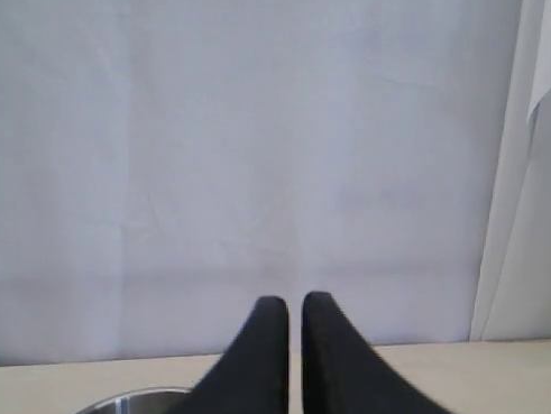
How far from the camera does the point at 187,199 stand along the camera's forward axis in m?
0.701

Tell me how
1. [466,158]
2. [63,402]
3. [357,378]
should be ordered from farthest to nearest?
[466,158] > [63,402] > [357,378]

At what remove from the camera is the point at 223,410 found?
2.84 inches

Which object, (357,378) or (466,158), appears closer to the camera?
(357,378)

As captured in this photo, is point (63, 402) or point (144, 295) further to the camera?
point (144, 295)

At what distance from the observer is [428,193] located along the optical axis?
72.8 centimetres

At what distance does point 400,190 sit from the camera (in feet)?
2.372

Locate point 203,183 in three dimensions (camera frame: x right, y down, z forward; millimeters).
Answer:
(-91, -30, 698)

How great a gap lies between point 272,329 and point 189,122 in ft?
1.981

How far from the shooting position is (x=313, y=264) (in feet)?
2.415

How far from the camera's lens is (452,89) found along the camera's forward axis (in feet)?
2.293

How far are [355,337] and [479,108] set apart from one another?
2.220ft

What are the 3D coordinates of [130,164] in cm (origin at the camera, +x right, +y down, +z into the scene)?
(-17.9, -5.3, 68.5)

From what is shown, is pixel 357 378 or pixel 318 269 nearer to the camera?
pixel 357 378

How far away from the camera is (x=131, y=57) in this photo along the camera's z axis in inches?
25.82

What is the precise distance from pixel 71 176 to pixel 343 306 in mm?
393

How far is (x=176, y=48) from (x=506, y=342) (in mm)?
589

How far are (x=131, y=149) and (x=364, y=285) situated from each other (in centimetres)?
35.3

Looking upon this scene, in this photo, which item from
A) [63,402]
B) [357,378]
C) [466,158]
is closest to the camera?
[357,378]

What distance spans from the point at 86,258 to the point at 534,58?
60.9 centimetres

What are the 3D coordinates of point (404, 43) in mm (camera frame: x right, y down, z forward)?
(158, -200, 680)

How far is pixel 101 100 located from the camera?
2.180ft

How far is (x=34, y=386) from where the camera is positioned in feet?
2.216
